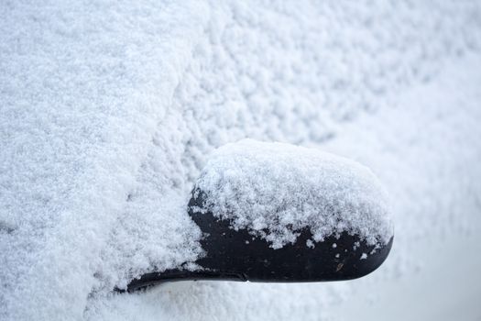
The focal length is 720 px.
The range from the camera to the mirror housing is 68.2 centimetres.
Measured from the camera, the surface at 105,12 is 81.1 centimetres away.
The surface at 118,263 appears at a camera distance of 71.0 centimetres.
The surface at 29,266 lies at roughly 65.9 centimetres from the camera.
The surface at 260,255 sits 68.8 centimetres from the camera.
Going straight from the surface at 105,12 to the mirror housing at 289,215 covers 32.1 centimetres.
